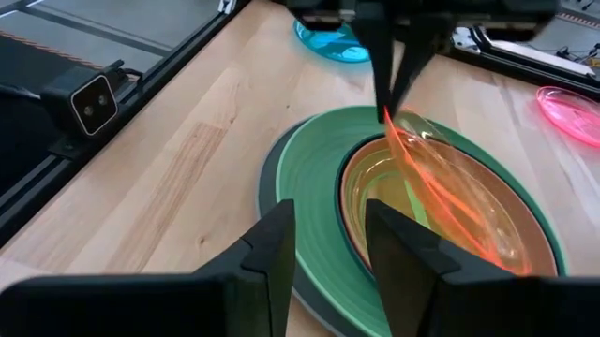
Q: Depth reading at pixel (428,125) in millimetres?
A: 334
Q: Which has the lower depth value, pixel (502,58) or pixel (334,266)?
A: pixel (334,266)
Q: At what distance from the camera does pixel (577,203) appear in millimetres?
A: 367
